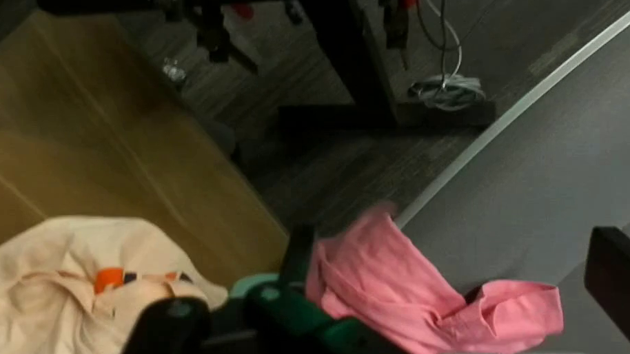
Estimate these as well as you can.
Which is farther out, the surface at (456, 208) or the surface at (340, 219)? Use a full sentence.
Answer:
Of the surface at (456, 208) and the surface at (340, 219), the more remote from the camera is the surface at (340, 219).
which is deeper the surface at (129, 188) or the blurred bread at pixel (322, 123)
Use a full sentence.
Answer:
No blurred bread in view, so I can't say.
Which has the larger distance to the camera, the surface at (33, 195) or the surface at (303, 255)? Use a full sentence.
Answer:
For the surface at (33, 195) versus the surface at (303, 255), the deeper object is the surface at (33, 195).
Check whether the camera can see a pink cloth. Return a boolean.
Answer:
true
